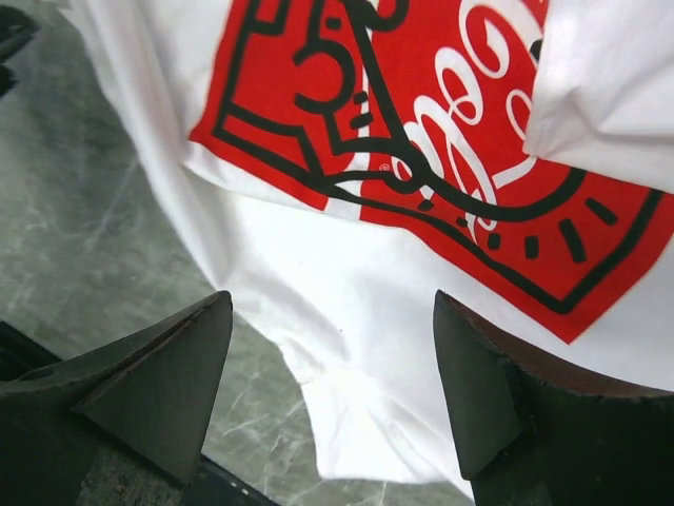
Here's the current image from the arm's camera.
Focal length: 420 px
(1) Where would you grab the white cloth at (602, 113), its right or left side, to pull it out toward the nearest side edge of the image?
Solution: right
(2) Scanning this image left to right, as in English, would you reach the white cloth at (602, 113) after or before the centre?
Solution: after
